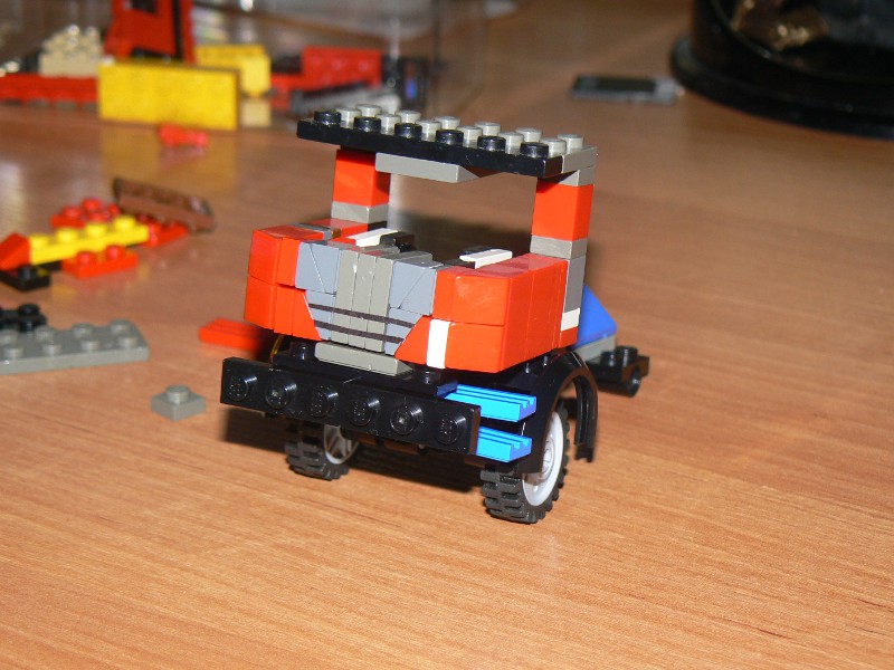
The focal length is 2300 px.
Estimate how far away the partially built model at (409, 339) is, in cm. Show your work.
Edges: (222, 364), (648, 364)
True size ≈ 8.1 cm
Size in the image = 648 - 222 = 426 px
Distance from the camera = focal length × true size / size in the image = 2300 × 8.1 / 426 = 43.7 cm
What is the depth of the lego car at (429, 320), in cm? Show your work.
Edges: (223, 363), (648, 363)
True size ≈ 8.0 cm
Size in the image = 648 - 223 = 425 px
Distance from the camera = focal length × true size / size in the image = 2300 × 8.0 / 425 = 43.3 cm
